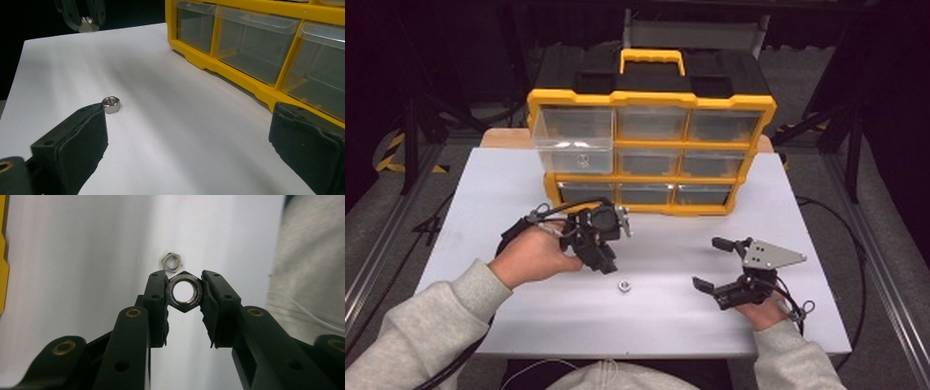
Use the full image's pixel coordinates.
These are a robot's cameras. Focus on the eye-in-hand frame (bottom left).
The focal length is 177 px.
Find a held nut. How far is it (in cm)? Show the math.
Location: (185, 307)
Endpoints: (176, 308), (192, 275)
Size in the image = sqrt((192 - 176)^2 + (308 - 275)^2) = 37 px
True size ≈ 2.1 cm
Depth = focal length * true size / size in the image = 177 * 2.1 / 37 = 10.0 cm
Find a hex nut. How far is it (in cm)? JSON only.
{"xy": [185, 292], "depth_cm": 21.1}
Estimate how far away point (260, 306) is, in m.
0.222
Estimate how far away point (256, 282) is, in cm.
21.9
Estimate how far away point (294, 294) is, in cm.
24.8
